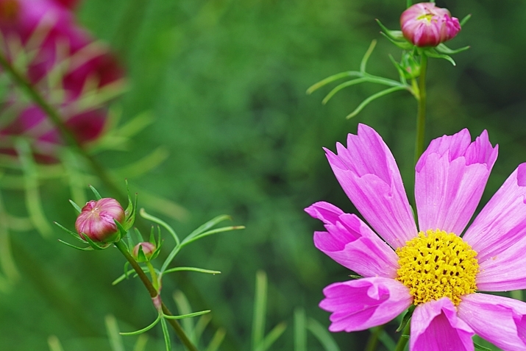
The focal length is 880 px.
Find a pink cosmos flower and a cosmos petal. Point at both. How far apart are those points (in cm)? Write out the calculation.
Pink cosmos flower: pixel (446, 253), depth ≈ 20.1 cm
Cosmos petal: pixel (374, 185), depth ≈ 19.3 cm
Offset in the image plane ≈ 2.2 cm
Depth offset = 20.1 − 19.3 = 0.8 cm
Distance = √(offset in the image plane² + depth offset²) = √(2.2² + 0.8²) = 2.3 cm
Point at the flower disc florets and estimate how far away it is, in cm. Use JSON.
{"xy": [438, 266], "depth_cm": 19.6}
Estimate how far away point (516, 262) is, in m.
0.195
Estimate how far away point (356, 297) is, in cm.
18.2
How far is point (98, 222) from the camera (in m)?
0.174
